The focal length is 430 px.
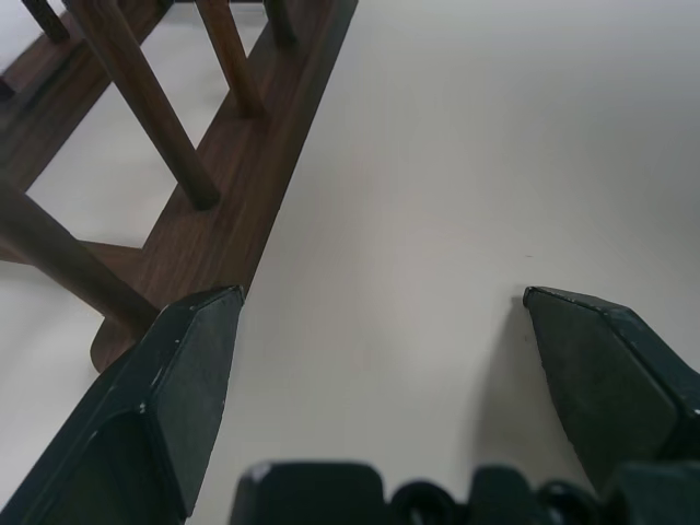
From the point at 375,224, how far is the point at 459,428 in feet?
0.193

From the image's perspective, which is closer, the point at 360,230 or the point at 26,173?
the point at 360,230

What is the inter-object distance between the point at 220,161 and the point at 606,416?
0.120 m

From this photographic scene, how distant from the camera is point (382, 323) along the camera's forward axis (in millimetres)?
107

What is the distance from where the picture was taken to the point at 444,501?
60 mm

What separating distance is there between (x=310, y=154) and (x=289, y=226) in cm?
3.2

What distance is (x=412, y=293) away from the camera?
4.33 inches

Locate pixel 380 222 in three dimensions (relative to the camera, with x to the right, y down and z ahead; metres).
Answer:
(0.009, -0.012, 0.124)

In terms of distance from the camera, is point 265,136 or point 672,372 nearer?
point 672,372

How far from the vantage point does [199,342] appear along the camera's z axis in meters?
0.075

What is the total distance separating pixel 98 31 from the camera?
8.6cm

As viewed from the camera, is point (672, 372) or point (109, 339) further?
point (109, 339)

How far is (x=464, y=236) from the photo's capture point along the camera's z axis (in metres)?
0.117

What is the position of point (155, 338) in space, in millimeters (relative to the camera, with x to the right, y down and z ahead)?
(-31, 12, 70)

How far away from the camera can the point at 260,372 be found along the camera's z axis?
0.104m

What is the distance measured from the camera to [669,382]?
61mm

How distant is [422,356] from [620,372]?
0.140 feet

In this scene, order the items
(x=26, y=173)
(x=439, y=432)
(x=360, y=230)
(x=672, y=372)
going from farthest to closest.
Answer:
(x=26, y=173) → (x=360, y=230) → (x=439, y=432) → (x=672, y=372)

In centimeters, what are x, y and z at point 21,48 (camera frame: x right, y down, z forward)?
(-16.7, -11.0, 21.6)

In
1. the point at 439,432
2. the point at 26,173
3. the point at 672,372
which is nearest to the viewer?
the point at 672,372

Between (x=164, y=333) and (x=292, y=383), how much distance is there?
0.038 meters

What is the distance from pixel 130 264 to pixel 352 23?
143 mm

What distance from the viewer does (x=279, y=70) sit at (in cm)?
15.7
